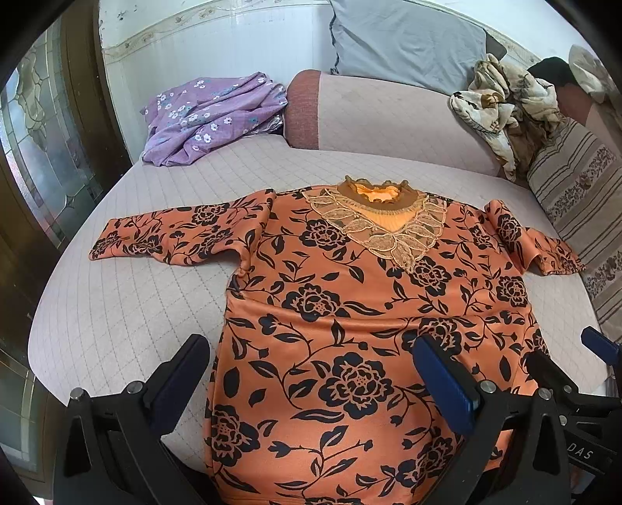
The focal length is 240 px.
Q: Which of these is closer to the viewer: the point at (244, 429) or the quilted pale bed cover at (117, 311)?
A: The point at (244, 429)
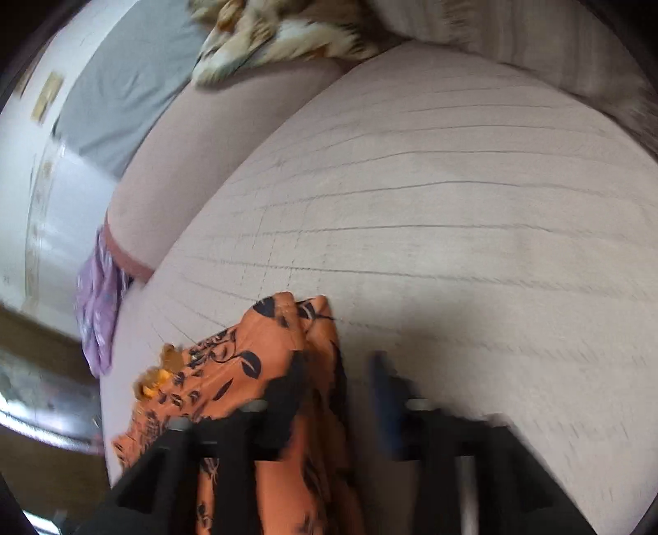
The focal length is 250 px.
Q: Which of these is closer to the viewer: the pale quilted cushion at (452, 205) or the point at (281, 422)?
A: The point at (281, 422)
